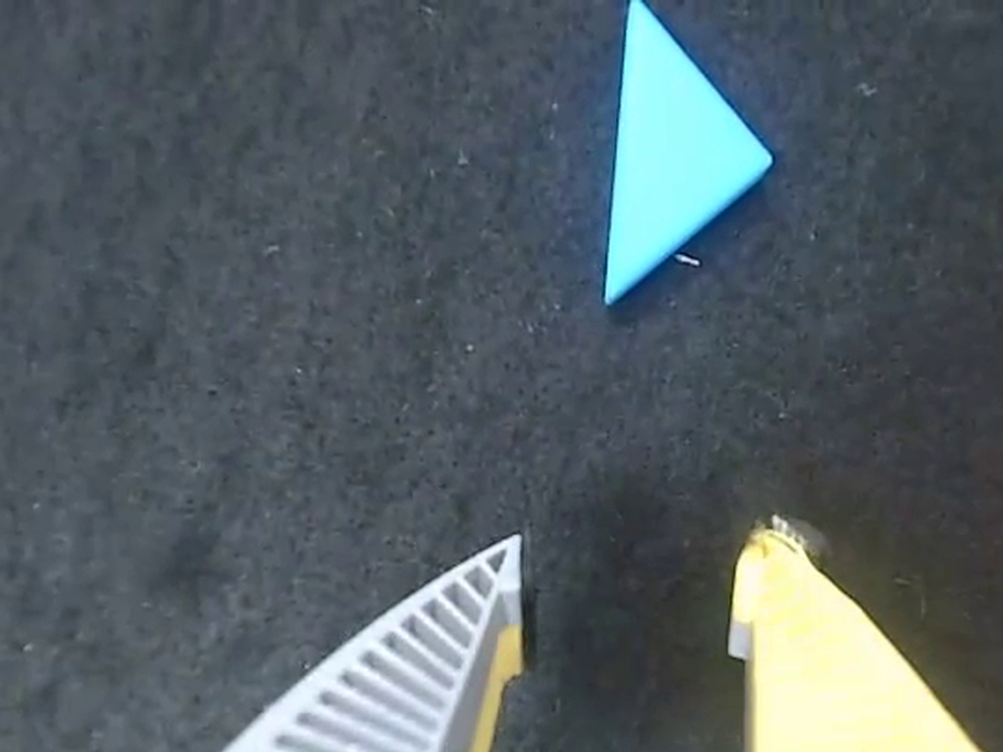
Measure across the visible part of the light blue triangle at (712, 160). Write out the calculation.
Real size ≈ 2.5 cm
Opposite edges: (615, 152), (771, 165)
Size in pixels = sqrt((771 - 615)^2 + (165 - 152)^2) = 157 px
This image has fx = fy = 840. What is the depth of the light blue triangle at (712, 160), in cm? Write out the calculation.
Distance from the camera = focal length * real size / size in pixels = 840 * 2.5 / 157 = 13.4 cm
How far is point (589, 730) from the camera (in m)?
0.145
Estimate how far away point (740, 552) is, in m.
0.144
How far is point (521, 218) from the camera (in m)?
0.145
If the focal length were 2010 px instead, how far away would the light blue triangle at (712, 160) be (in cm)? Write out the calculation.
Distance from the camera = focal length * real size / size in pixels = 2010 * 2.5 / 157 = 32.0 cm
